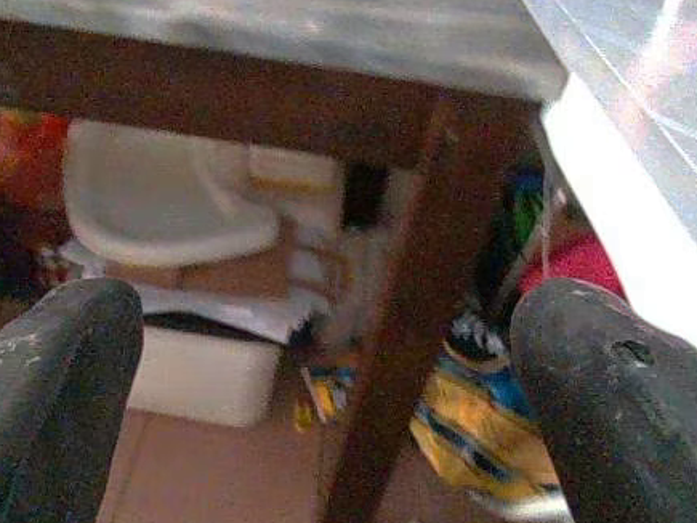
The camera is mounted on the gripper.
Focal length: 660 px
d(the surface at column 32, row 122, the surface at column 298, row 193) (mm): 428
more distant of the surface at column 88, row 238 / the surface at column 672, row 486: surface at column 88, row 238
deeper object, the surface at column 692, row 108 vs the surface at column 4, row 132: surface at column 4, row 132
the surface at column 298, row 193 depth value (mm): 1024
